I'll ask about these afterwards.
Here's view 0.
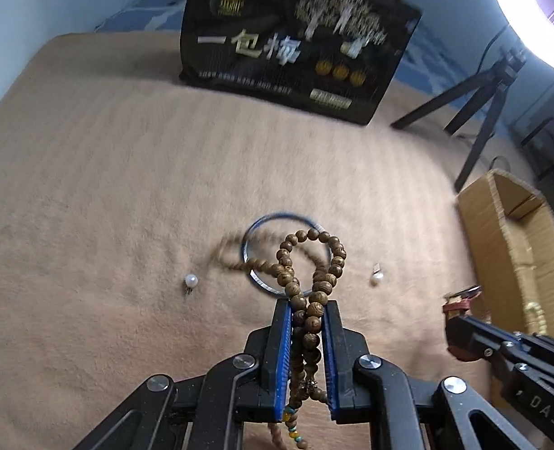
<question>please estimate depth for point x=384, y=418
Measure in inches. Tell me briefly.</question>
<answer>2 inches from the camera.</answer>
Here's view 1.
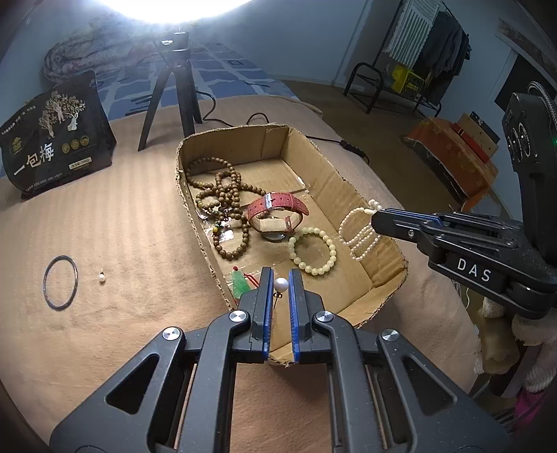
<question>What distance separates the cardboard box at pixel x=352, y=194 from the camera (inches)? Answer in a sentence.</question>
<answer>That's 10 inches.</answer>
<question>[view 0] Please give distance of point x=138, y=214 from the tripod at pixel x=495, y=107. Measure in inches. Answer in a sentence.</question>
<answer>I'd say 16 inches.</answer>
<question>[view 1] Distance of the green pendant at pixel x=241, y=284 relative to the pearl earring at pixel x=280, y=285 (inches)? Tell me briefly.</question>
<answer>Approximately 3 inches.</answer>
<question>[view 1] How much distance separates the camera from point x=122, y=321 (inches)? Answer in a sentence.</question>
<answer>It's about 6 inches away.</answer>
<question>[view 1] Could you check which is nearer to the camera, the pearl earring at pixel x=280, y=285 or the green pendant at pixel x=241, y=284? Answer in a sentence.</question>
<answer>The pearl earring is the nearer one.</answer>
